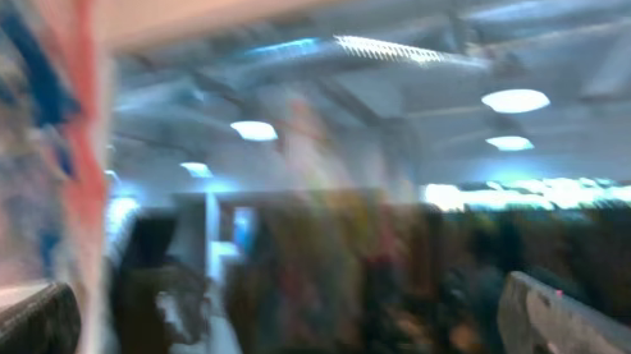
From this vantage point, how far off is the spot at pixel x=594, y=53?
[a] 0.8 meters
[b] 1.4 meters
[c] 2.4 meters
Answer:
c
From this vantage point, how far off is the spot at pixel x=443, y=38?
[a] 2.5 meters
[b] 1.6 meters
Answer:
a
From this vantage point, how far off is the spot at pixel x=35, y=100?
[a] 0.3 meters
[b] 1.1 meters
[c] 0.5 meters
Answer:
b
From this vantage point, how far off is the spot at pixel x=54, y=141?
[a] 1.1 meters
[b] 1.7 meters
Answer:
a
